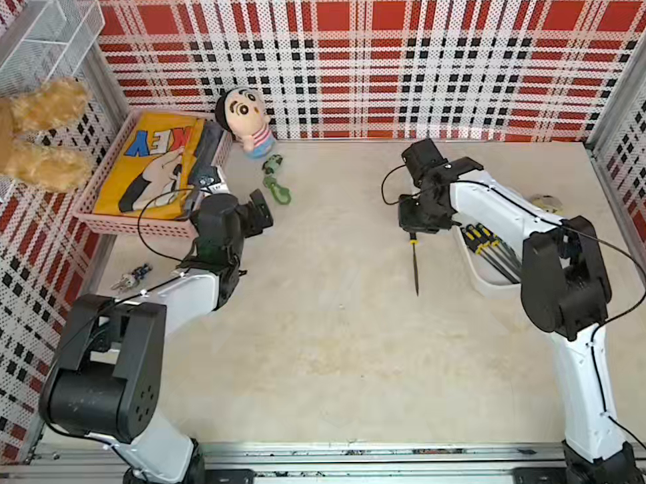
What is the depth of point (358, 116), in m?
1.25
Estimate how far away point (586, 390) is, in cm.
62.6
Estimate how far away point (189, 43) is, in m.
1.06
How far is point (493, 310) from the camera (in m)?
0.95
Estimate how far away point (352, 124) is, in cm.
127.3
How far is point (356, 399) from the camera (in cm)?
85.1
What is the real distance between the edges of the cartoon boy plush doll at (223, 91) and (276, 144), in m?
0.18
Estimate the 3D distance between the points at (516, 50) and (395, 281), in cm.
58.0
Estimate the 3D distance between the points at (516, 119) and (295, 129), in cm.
56.7
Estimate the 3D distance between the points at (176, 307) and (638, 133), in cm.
106.9
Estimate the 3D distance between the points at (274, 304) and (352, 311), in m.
0.15
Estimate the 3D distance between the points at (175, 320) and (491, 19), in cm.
85.3
